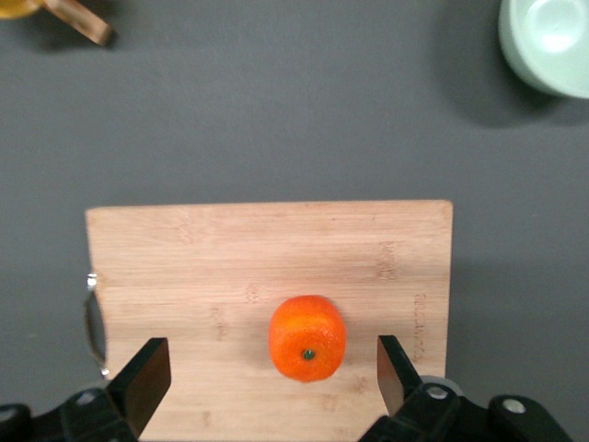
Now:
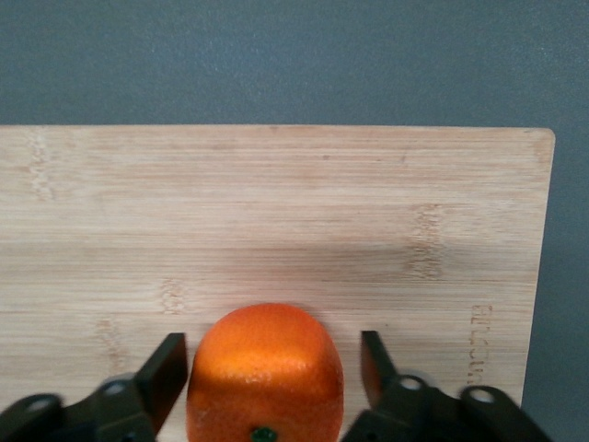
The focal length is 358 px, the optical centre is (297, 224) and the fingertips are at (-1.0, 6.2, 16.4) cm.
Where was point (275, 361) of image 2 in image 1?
[313, 319]
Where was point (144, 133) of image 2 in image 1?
[239, 209]
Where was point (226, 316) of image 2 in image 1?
[285, 302]
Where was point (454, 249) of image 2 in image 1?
[403, 264]
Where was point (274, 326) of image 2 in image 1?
[311, 305]
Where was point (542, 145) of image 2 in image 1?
[445, 210]
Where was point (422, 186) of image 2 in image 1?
[384, 232]
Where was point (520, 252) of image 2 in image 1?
[438, 265]
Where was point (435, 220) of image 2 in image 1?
[392, 250]
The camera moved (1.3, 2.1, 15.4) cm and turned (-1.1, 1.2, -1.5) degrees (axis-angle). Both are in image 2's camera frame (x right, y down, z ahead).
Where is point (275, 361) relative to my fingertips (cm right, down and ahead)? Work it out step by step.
Match in image 1: (313, 319)
Lens distortion: small
Corrected for the turn = (313, 319) rotated by (1.1, -1.2, 1.5) degrees = (303, 312)
Shift in y = 312 − 361 = -49 px
Pixels from centre = 312 − 224 = 88 px
Depth = (focal length × move down − pixels from centre × move ahead) ÷ shift = (358 × 2.1 − 88 × 15.4) ÷ (-49) = (751.8 − 1355.2) ÷ (-49) = -603.4 ÷ (-49) = 12.3 cm
Right of the camera = (x − centre x) × depth ÷ focal length = (275 − 297) × 12.3 ÷ 358 = -0.8 cm
Down from the camera = (y − centre y) × depth ÷ focal length = (361 − 224) × 12.3 ÷ 358 = 4.7 cm
Offset = (right, down, depth) − fingertips = (-0.8, 4.7, 12.3) − (-1.0, 6.2, 16.4) = (0.2, -1.5, -4.1) cm
Between the fingers? no
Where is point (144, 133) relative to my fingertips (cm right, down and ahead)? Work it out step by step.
Match in image 1: (239, 209)
Lens distortion: small
Corrected for the turn = (239, 209) rotated by (1.1, -1.2, 1.5) degrees = (232, 200)
Shift in x = 232 − 144 = 88 px
Pixels from centre = 232 − 297 = -65 px
Depth = (focal length × move right − pixels from centre × move ahead) ÷ shift = (358 × 1.3 − (-65) × 15.4) ÷ 88 = (465.4 − (-1001)) ÷ 88 = 1466.4 ÷ 88 = 16.7 cm
Right of the camera = (x − centre x) × depth ÷ focal length = (144 − 297) × 16.7 ÷ 358 = -7.1 cm
Down from the camera = (y − centre y) × depth ÷ focal length = (133 − 224) × 16.7 ÷ 358 = -4.2 cm
Offset = (right, down, depth) − fingertips = (-7.1, -4.2, 16.7) − (-1.0, 6.2, 16.4) = (-6.1, -10.4, 0.3) cm
Between the fingers? no
